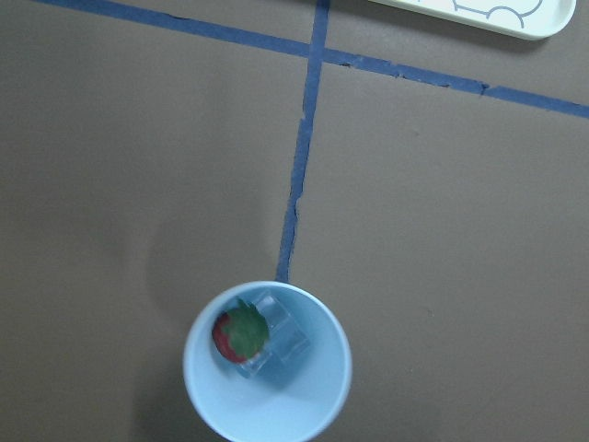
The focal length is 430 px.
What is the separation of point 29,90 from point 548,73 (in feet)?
1.20

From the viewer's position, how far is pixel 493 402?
31.3 centimetres

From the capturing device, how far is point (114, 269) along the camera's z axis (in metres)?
0.27

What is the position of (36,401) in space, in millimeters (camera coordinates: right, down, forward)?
(-160, 110, 264)

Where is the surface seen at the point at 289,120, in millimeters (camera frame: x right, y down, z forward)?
(-4, -71, 292)

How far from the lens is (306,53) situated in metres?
0.29

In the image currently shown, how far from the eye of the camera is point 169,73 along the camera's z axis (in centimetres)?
28.0

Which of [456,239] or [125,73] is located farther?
[456,239]

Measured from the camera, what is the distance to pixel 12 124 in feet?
0.87

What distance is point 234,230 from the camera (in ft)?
0.94

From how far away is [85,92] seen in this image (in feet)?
0.89

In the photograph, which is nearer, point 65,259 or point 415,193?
point 65,259

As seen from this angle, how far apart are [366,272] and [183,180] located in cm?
13.9

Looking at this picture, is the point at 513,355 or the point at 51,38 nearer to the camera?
the point at 51,38

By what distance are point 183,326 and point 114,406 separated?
65 millimetres

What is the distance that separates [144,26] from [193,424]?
0.26 metres

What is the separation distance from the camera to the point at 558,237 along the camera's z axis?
1.061 ft

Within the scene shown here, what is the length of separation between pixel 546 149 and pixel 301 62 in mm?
195

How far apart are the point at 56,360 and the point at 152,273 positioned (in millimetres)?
79

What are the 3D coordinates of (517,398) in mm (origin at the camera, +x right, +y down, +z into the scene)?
(165, 129, 316)

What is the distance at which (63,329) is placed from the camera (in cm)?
26.8
